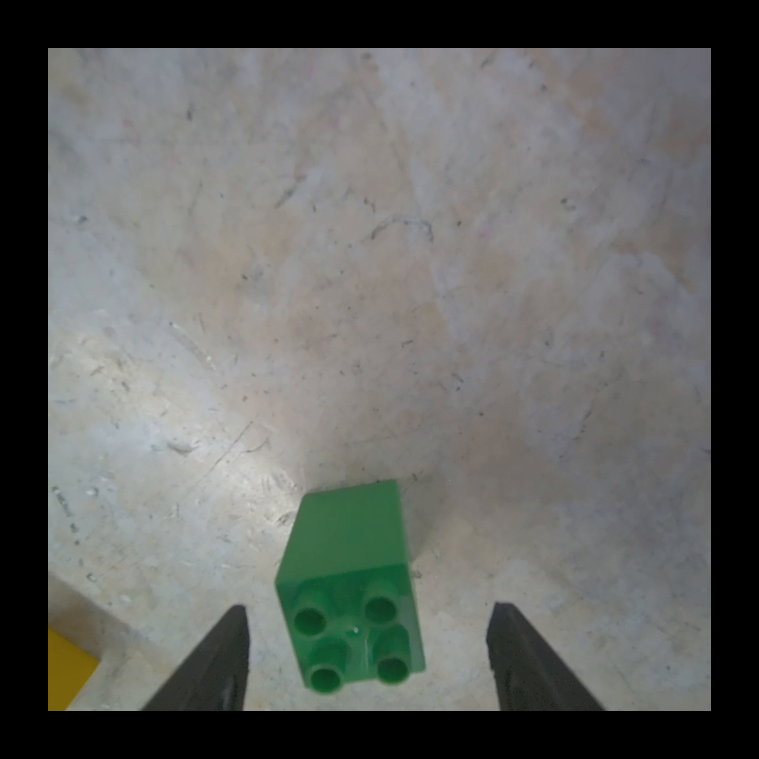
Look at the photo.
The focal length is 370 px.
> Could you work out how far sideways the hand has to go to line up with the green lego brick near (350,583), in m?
0.006 metres to the left
